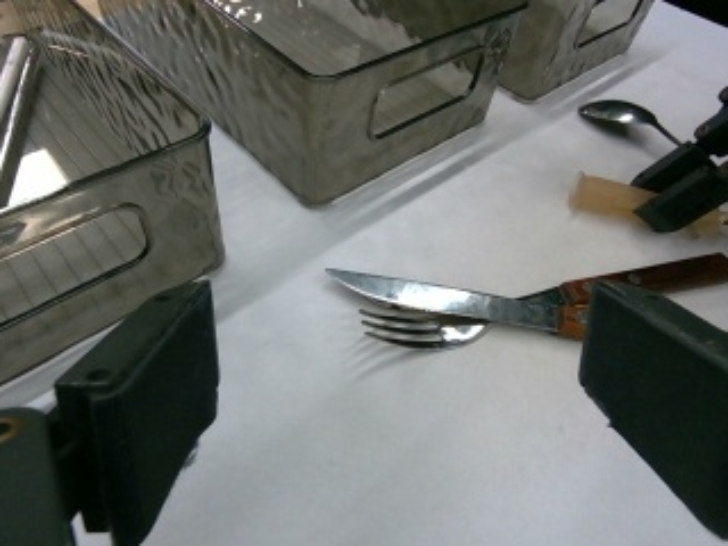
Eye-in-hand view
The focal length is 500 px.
In this image, the depth of the fork at pixel 415,331 is roughly 0.219 m.
From the lens, the knife at pixel 449,301 is about 0.226 m away.
The z-distance from the camera to the point at 449,349 is 0.218 m.
In this photo, of the point at 547,30 and the point at 119,101, the one closer to the camera is the point at 119,101.
From the viewpoint, the point at 462,30 is farther than the point at 326,349 by approximately 0.032 m.
The distance from the camera to the point at 324,126 is 0.223 m.
